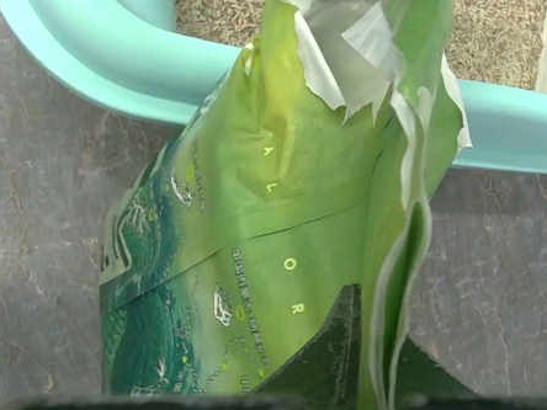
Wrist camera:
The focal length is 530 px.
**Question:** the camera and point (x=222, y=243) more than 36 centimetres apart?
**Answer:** no

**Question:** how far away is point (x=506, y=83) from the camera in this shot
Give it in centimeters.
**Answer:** around 48.7 centimetres

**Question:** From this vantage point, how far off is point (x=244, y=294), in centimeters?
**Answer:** around 18.7 centimetres

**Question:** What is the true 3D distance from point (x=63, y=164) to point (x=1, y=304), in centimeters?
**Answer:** around 9.7 centimetres

